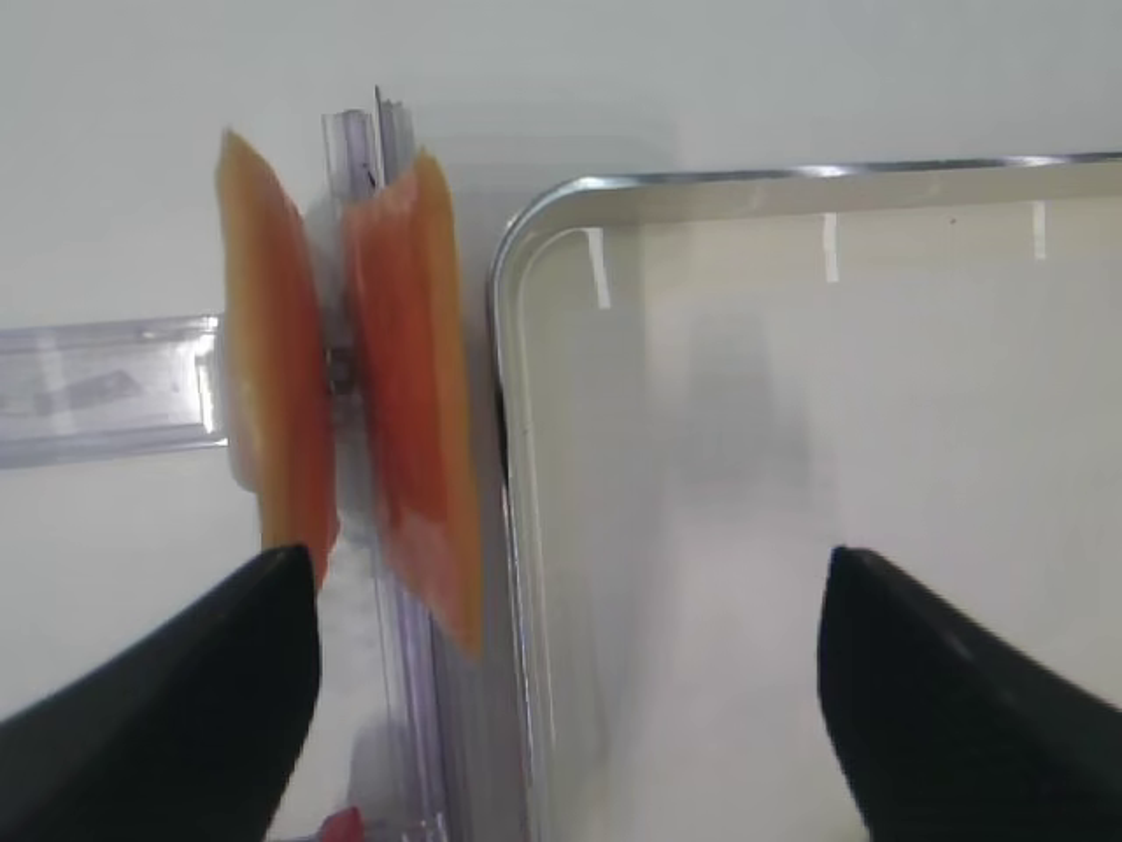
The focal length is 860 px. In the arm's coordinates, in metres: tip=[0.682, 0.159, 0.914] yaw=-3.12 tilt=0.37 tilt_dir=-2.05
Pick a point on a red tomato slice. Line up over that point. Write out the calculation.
Red tomato slice: at (404, 267)
Where the gripper would land: (483, 459)
Error right in the picture: about -0.022 m
Error up in the picture: about 0.048 m
Picture right, in the arm's axes = (cos(yaw), sin(yaw)) = (cos(-3.12), sin(-3.12)) = (-1.000, -0.022)
Picture up, in the arm's axes = (-sin(yaw), cos(yaw)) = (0.022, -1.000)
Move = error right * picture right + error up * picture up = -0.022 * (-1.000, -0.022) + 0.048 * (0.022, -1.000) = (0.023, -0.048) m
Target = tip + move = (0.682, 0.159) + (0.023, -0.048) = (0.705, 0.111) m
Length of the move = sqrt(0.023^2 + (-0.048)^2) = 0.053 m
Lined up to begin with (within 0.02 m)? 0.053 >= 0.02, so no
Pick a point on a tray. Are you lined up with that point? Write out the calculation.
Tray: at (761, 369)
Where the gripper would land: (483, 459)
Error right in the picture: about 0.085 m
Error up in the picture: about 0.025 m
Picture right, in the arm's axes = (cos(yaw), sin(yaw)) = (cos(-3.12), sin(-3.12)) = (-1.000, -0.022)
Picture up, in the arm's axes = (-sin(yaw), cos(yaw)) = (0.022, -1.000)
Move = error right * picture right + error up * picture up = 0.085 * (-1.000, -0.022) + 0.025 * (0.022, -1.000) = (-0.084, -0.027) m
Target = tip + move = (0.682, 0.159) + (-0.084, -0.027) = (0.598, 0.132) m
Length of the move = sqrt((-0.084)^2 + (-0.027)^2) = 0.088 m
Lined up (within 0.02 m)? 0.088 >= 0.02, so no
